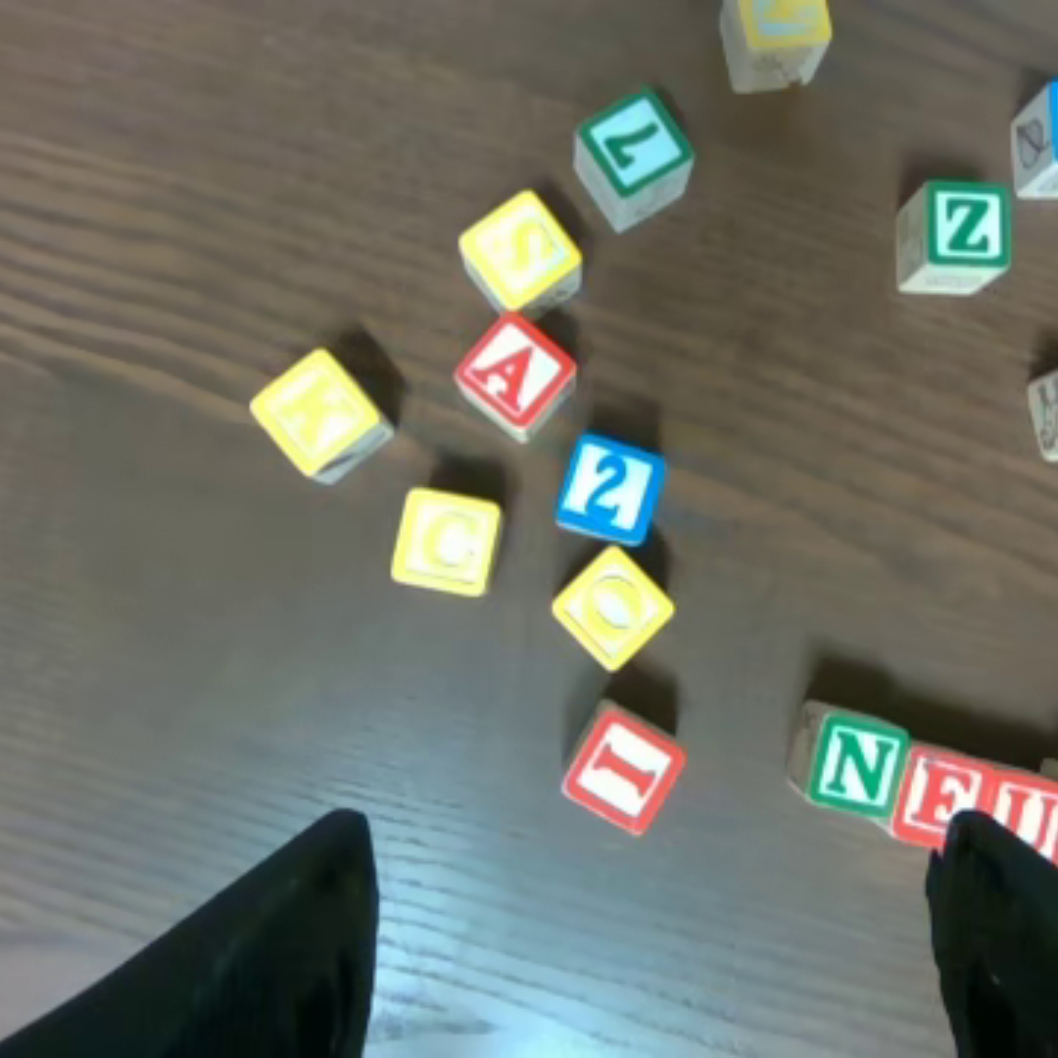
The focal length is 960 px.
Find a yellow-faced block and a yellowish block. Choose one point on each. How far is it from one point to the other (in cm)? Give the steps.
Yellow-faced block: pixel (612, 606), depth ≈ 30.6 cm
Yellowish block: pixel (518, 251), depth ≈ 31.0 cm
Offset in the image plane ≈ 11.9 cm
Depth offset = 31.0 - 30.6 = 0.4 cm
Distance = sqrt(offset in the image plane^2 + depth offset^2) = sqrt(11.9^2 + 0.4^2) = 11.9 cm
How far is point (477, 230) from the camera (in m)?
0.31
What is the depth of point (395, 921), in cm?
32.4
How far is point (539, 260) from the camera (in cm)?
31.1
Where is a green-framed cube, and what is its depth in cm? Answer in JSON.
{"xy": [630, 142], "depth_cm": 31.5}
